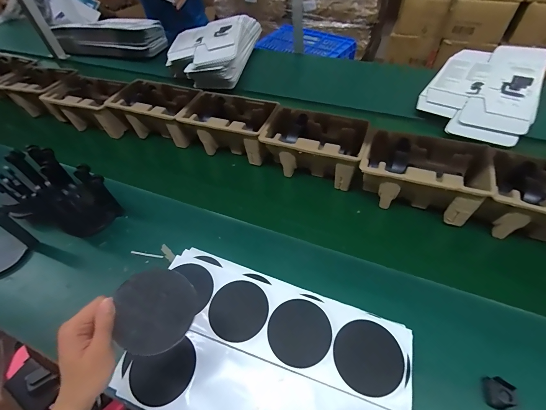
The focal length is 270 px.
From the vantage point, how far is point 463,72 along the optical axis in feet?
2.851

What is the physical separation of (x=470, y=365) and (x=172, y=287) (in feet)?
1.494

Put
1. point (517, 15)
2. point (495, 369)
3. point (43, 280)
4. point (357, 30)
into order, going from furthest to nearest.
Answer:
point (357, 30), point (517, 15), point (43, 280), point (495, 369)

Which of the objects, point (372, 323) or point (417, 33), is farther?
point (417, 33)

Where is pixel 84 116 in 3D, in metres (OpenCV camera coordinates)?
(-0.528, -0.247, 0.767)

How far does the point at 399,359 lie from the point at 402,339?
0.095 feet

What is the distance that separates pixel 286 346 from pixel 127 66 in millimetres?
1250

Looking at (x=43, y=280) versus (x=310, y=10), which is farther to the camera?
(x=310, y=10)

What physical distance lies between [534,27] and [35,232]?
2.077 meters

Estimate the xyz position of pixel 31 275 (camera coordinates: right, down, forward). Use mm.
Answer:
(-475, 139, 540)

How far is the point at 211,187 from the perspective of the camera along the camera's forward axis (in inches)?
29.10

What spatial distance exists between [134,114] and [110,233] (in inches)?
12.88

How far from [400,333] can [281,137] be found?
431 millimetres

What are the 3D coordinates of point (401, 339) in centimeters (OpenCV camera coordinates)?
(18.8, 19.5, 39.8)

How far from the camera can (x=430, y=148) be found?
0.573 meters

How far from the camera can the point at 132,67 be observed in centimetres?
113.2

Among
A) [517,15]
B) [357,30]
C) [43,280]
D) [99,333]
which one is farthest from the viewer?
[357,30]

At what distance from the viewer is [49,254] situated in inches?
22.14

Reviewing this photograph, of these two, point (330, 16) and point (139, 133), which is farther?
point (330, 16)

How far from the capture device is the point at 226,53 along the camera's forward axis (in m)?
0.939

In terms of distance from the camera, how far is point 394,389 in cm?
36.1

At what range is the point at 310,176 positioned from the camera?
677mm

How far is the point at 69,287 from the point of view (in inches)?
21.30
